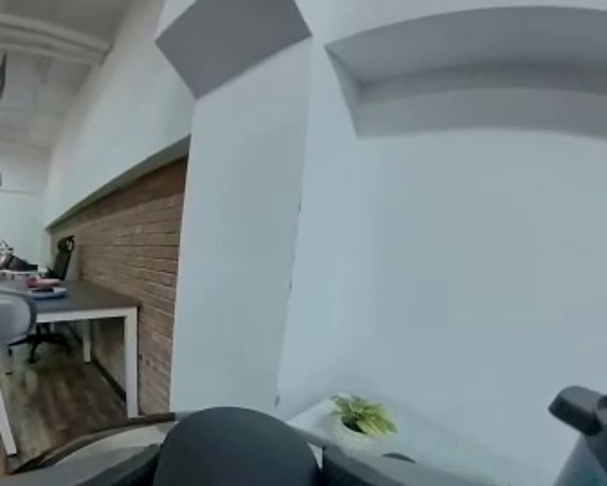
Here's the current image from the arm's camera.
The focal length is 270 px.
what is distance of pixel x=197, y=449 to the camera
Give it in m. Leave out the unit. 0.075
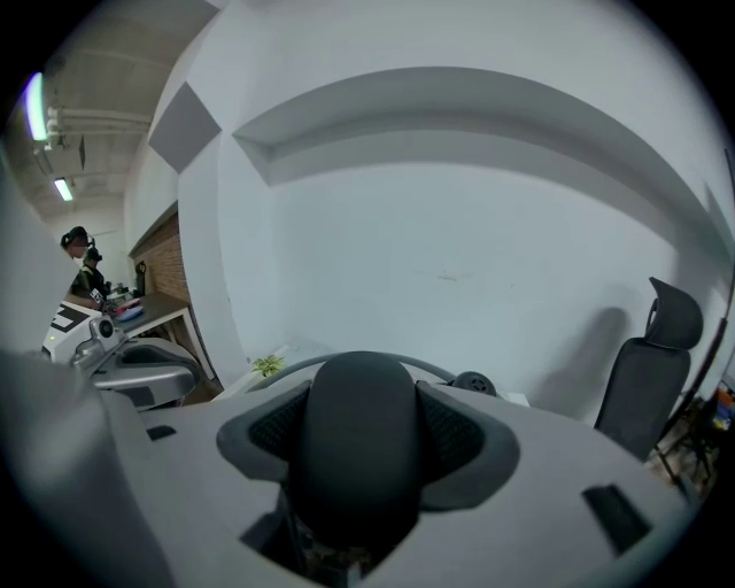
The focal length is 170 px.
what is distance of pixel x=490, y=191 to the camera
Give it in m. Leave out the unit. 0.317
